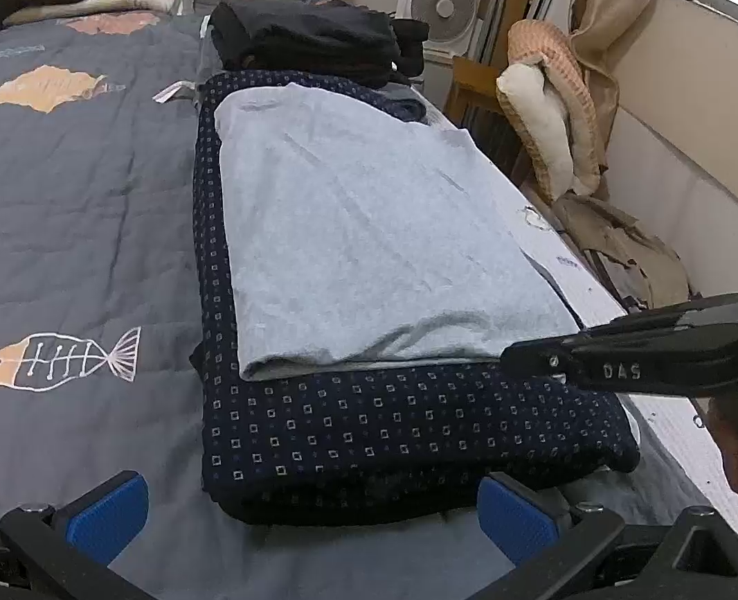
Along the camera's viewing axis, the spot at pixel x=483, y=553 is 27.1 centimeters out.
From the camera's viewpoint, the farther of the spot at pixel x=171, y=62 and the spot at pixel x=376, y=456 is the spot at pixel x=171, y=62.
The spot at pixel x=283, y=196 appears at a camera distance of 34.1 centimeters.
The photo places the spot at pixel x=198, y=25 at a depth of 106.7 centimeters.
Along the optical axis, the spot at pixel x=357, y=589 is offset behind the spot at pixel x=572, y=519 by 14.1 centimeters.
